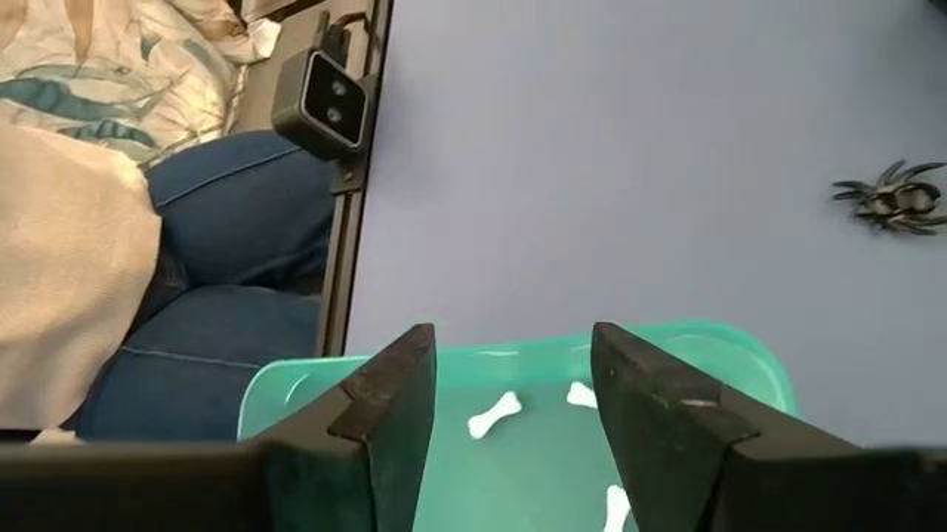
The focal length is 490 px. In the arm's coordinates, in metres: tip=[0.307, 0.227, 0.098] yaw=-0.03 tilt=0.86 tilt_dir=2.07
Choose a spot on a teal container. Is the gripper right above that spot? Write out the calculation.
Teal container: pixel (524, 479)
Spot straight below the gripper: (626, 388)
Gap right in the picture: about -0.045 m
Gap up in the picture: about -0.033 m
Picture right, in the arm's axes = (cos(yaw), sin(yaw)) = (cos(-0.03), sin(-0.03)) = (1.000, -0.030)
Picture up, in the arm's axes = (-sin(yaw), cos(yaw)) = (0.030, 1.000)
Move = gap right * picture right + gap up * picture up = -0.045 * (1.000, -0.030) + (-0.033) * (0.030, 1.000) = (-0.046, -0.032) m
New position = tip + move = (0.307, 0.227) + (-0.046, -0.032) = (0.261, 0.195) m
Length of the move = sqrt((-0.046)^2 + (-0.032)^2) = 0.056 m
Lined up (within 0.02 m)? 0.056 >= 0.02, so no
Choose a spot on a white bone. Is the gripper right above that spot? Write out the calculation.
White bone: pixel (508, 405)
Spot straight below the gripper: (626, 388)
Gap right in the picture: about -0.051 m
Gap up in the picture: about -0.005 m
Picture right, in the arm's axes = (cos(yaw), sin(yaw)) = (cos(-0.03), sin(-0.03)) = (1.000, -0.030)
Picture up, in the arm's axes = (-sin(yaw), cos(yaw)) = (0.030, 1.000)
Move = gap right * picture right + gap up * picture up = -0.051 * (1.000, -0.030) + (-0.005) * (0.030, 1.000) = (-0.051, -0.003) m
New position = tip + move = (0.307, 0.227) + (-0.051, -0.003) = (0.256, 0.224) m
Length of the move = sqrt((-0.051)^2 + (-0.003)^2) = 0.051 m
Lined up (within 0.02 m)? 0.051 >= 0.02, so no
